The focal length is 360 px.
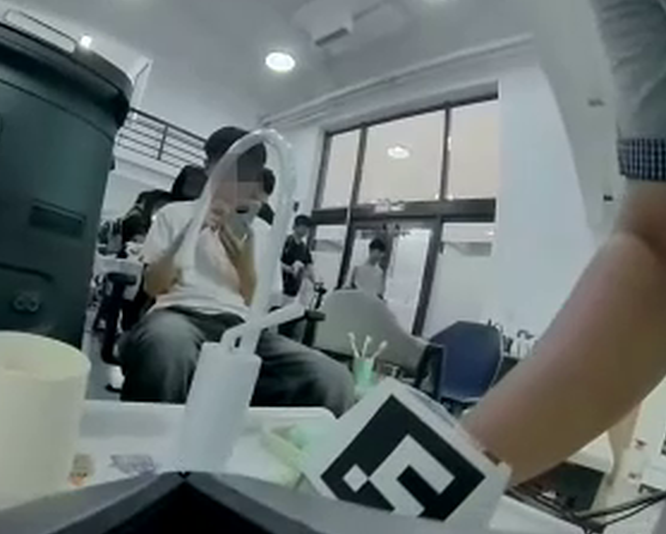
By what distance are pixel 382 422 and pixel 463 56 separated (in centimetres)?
587.5

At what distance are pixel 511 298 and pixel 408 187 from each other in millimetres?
2390

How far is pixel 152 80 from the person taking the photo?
5.313 meters

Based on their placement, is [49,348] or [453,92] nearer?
[49,348]

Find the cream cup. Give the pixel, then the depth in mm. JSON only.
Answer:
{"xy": [20, 413], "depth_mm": 133}

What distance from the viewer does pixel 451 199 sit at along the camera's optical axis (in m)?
5.403

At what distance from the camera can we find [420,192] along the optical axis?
18.906 ft

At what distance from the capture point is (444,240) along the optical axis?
5467mm

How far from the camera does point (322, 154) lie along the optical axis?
22.949ft

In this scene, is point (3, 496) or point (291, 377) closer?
point (3, 496)

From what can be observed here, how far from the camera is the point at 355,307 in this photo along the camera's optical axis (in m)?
1.535

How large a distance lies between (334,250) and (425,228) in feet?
5.398

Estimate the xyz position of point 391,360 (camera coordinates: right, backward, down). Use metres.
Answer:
(0.232, -1.421, 0.349)

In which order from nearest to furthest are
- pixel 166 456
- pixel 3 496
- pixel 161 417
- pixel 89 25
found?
pixel 3 496, pixel 166 456, pixel 161 417, pixel 89 25

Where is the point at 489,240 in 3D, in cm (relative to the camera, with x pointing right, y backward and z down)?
(207.3, -503.0, -35.4)

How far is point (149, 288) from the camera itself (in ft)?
3.361

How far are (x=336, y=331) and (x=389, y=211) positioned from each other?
4805 mm

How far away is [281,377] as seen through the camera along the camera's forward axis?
752 millimetres
